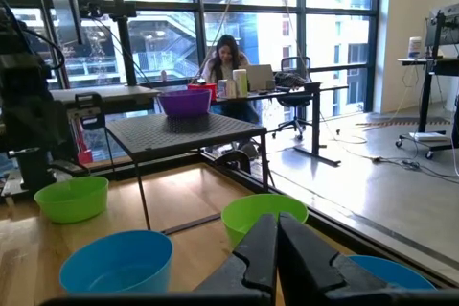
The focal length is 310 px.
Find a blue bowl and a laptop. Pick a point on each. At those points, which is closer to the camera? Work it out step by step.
Blue bowl: pixel (121, 264), depth ≈ 39.5 cm
Laptop: pixel (259, 71), depth ≈ 260.5 cm
Comparison: 39.5 < 260.5
Closer: blue bowl
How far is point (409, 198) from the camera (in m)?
2.550
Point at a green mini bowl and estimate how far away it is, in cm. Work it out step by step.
Pixel: (250, 206)
Edges: (225, 227), (298, 200)
Apparent span = sqrt((298 - 225)^2 + (227 - 200)^2) = 78 px
Actual span ≈ 11.4 cm
Depth = focal length * actual span / apparent span = 310 * 11.4 / 78 = 45.3 cm
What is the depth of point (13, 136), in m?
0.406
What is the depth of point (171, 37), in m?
3.428
